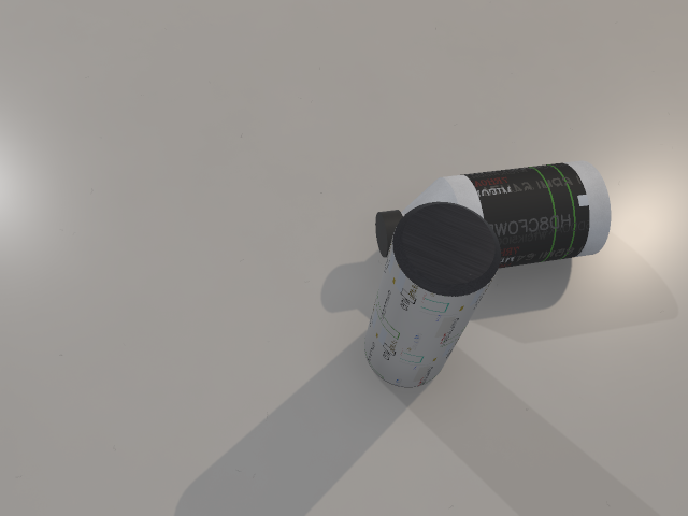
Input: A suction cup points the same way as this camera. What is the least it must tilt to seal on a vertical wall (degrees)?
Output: 59 degrees
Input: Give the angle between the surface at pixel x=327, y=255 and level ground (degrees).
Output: 0 degrees
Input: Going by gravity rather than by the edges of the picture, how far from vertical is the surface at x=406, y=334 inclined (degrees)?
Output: 0 degrees
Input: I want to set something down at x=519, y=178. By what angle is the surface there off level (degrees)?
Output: 18 degrees
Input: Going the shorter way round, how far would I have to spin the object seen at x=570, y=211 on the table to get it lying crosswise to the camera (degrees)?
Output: 12 degrees
